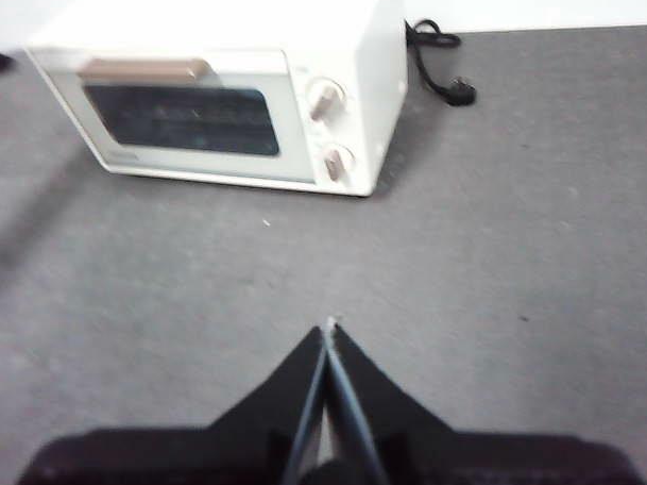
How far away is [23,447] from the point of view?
43.2cm

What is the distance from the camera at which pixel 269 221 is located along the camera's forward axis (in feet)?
1.860

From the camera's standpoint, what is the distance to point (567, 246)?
0.477 metres

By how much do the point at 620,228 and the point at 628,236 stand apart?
1.2 cm

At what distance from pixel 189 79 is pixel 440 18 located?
49.4 cm

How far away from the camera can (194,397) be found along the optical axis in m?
0.437

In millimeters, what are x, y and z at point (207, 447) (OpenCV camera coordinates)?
(-13, 24, 55)

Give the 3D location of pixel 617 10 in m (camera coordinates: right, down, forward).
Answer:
(0.429, -0.339, 0.693)

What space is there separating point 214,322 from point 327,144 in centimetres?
21.5

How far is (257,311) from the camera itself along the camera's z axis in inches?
19.16

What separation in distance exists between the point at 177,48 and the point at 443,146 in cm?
32.9

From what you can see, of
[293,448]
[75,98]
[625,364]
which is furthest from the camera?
[75,98]

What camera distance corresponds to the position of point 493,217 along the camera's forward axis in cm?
51.6

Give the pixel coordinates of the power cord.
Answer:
(461,94)

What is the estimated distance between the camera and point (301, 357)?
0.109 meters

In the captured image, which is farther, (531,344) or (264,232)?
(264,232)

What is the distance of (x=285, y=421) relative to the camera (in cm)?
8.1

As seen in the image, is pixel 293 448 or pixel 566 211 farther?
pixel 566 211
